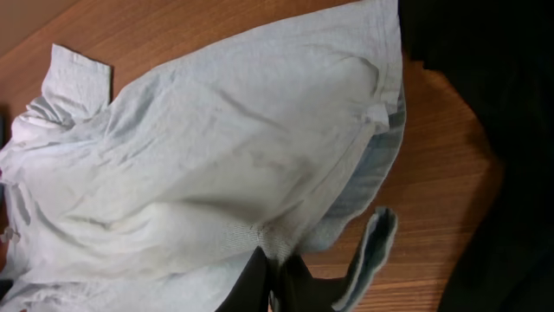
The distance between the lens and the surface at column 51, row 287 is 44.3 centimetres.
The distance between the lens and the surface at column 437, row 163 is 25.9 centimetres.
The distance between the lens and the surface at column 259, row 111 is 31.7 centimetres.
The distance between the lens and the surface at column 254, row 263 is 7.6 centimetres.
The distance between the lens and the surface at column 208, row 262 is 34.9 centimetres.
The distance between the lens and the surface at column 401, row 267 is 26.5 centimetres.
